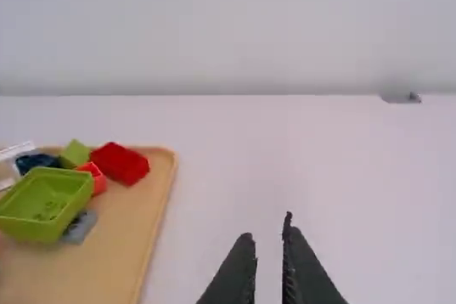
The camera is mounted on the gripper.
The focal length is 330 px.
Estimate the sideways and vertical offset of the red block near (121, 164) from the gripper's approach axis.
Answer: Left by 6.5 in, down by 5.1 in
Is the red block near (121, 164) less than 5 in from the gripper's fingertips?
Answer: No
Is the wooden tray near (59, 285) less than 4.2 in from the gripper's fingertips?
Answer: No
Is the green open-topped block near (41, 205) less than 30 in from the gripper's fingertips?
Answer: Yes
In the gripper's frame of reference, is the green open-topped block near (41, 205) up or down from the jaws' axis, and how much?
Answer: Down by 5.0 in
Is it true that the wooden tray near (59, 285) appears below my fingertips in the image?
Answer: Yes
